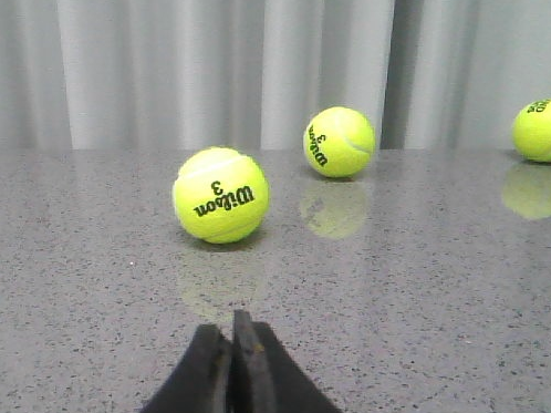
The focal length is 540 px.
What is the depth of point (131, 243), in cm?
38.6
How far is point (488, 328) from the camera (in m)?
0.284
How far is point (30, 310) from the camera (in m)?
0.302
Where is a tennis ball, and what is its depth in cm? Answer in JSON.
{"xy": [220, 194], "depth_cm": 34.8}
